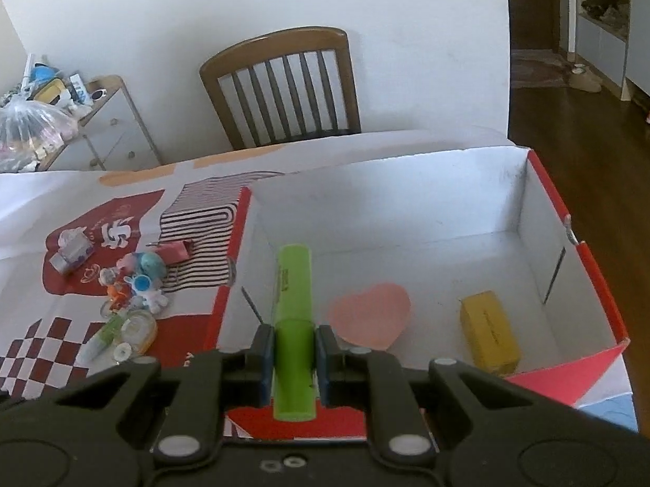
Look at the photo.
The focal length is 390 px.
**Would a person facing the camera see the pink heart to the right of the yellow block located at column 491, row 340?**
yes

**If the yellow block located at column 491, row 340 were nudged slightly leftward in the image, would it get farther sideways from the pink heart?**
no

